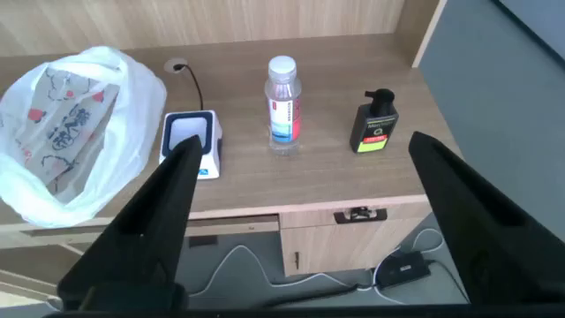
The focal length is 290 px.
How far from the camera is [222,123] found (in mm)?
508

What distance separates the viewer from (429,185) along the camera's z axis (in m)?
0.109

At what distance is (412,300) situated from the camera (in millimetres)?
1089

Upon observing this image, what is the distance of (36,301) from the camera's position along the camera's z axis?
91.7cm

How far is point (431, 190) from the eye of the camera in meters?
0.108
